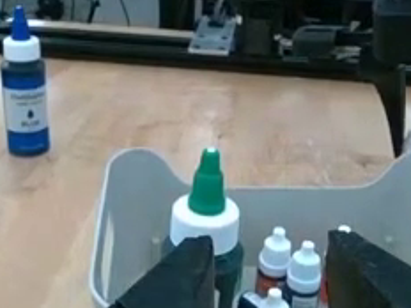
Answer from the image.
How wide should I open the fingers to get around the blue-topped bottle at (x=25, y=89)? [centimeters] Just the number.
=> 3.3
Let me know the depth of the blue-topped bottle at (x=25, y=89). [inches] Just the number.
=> 17.2
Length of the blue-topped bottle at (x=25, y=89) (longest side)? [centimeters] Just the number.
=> 11.6
